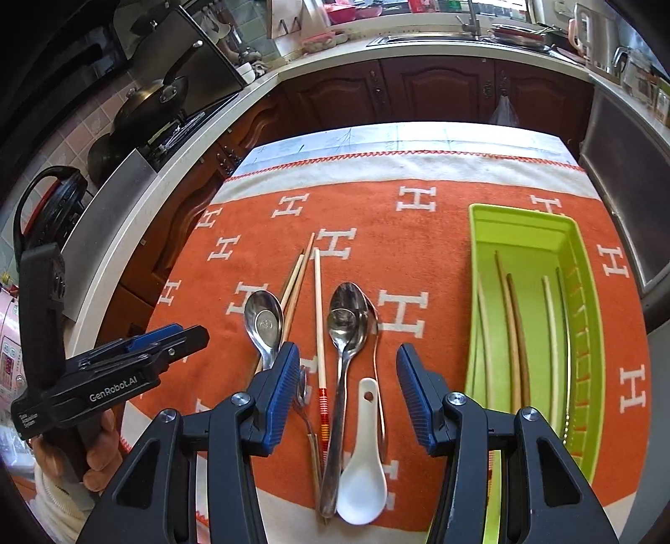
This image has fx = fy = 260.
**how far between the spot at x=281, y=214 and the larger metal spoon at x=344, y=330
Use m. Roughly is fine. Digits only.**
0.21

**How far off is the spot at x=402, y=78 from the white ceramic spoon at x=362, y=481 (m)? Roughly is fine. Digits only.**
0.95

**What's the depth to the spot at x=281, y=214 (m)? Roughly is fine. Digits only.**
0.34

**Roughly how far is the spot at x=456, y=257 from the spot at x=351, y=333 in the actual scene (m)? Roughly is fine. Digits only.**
0.13

